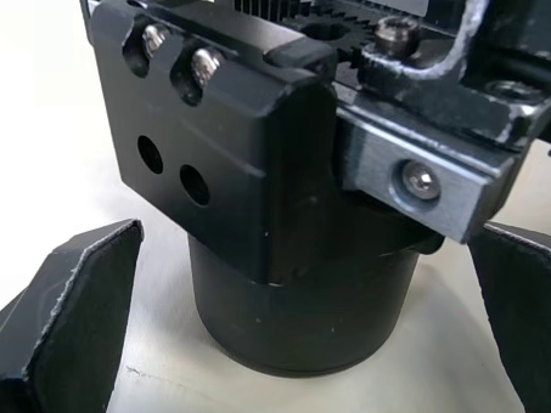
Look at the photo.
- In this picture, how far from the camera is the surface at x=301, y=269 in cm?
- about 6.7 cm
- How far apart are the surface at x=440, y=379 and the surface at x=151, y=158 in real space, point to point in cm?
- about 7.2 cm
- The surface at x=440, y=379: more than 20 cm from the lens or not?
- no
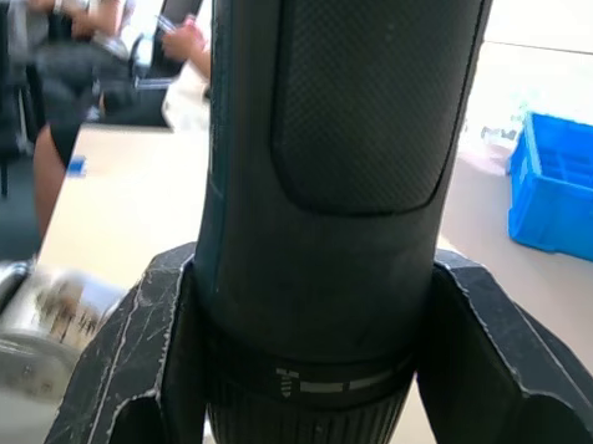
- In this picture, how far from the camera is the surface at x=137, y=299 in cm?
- about 7.1 cm
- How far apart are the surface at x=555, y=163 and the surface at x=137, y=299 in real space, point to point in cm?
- about 72.4 cm
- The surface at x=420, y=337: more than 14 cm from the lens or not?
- no
